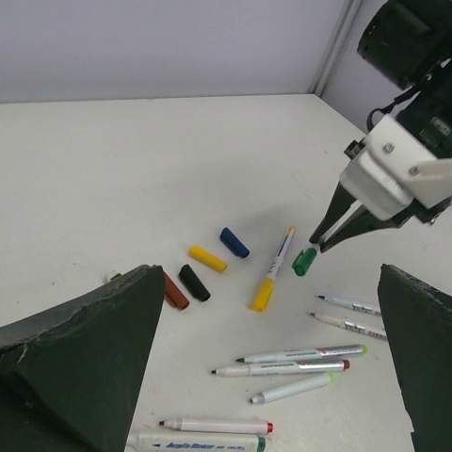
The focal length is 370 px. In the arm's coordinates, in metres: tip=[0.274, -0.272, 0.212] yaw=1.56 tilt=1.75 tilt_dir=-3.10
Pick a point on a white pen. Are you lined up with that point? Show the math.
White pen: pixel (323, 364)
Spot straight below the gripper: (188, 441)
Error right in the picture ≈ 0.111 m
Error up in the picture ≈ 0.079 m
Picture right, in the arm's axes = (cos(yaw), sin(yaw)) = (cos(1.56), sin(1.56)) = (0.011, 1.000)
Picture up, in the arm's axes = (-sin(yaw), cos(yaw)) = (-1.000, 0.011)
Move = error right * picture right + error up * picture up = 0.111 * (0.011, 1.000) + 0.079 * (-1.000, 0.011) = (-0.078, 0.112) m
New position = tip + move = (0.274, -0.272) + (-0.078, 0.112) = (0.196, -0.160) m
Distance to move = sqrt((-0.078)^2 + 0.112^2) = 0.136 m
Lined up (within 0.02 m)? 0.136 >= 0.02, so no
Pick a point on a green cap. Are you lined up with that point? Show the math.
Green cap: pixel (304, 259)
Spot straight below the gripper: (188, 441)
Error right in the picture ≈ 0.067 m
Error up in the picture ≈ 0.135 m
Picture right, in the arm's axes = (cos(yaw), sin(yaw)) = (cos(1.56), sin(1.56)) = (0.011, 1.000)
Picture up, in the arm's axes = (-sin(yaw), cos(yaw)) = (-1.000, 0.011)
Move = error right * picture right + error up * picture up = 0.067 * (0.011, 1.000) + 0.135 * (-1.000, 0.011) = (-0.134, 0.068) m
New position = tip + move = (0.274, -0.272) + (-0.134, 0.068) = (0.140, -0.204) m
Distance to move = sqrt((-0.134)^2 + 0.068^2) = 0.150 m
Lined up (within 0.02 m)? 0.150 >= 0.02, so no
